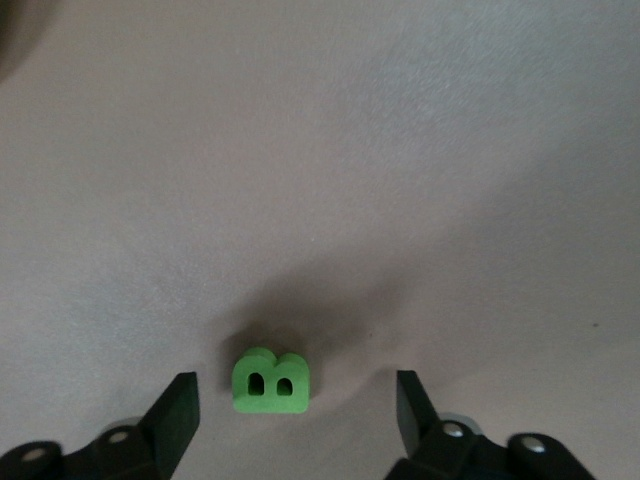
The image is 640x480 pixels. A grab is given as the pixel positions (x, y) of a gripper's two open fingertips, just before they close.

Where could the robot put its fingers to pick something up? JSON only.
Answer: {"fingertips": [[273, 320], [274, 423]]}

